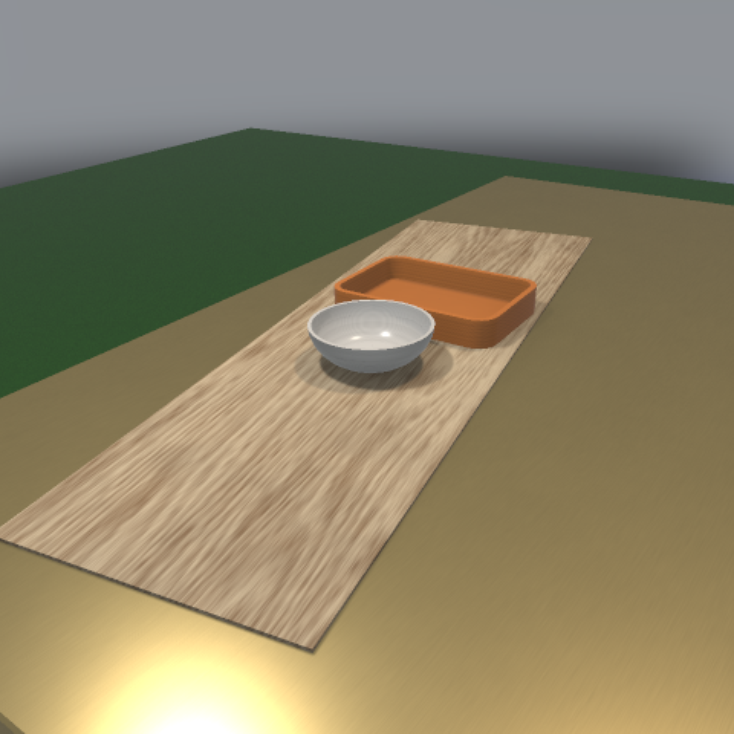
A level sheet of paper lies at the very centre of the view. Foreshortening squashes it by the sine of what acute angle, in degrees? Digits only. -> 26
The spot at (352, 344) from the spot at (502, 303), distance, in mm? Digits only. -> 164
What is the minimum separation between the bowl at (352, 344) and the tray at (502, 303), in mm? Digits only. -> 12
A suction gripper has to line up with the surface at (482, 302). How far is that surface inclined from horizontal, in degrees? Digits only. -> 2
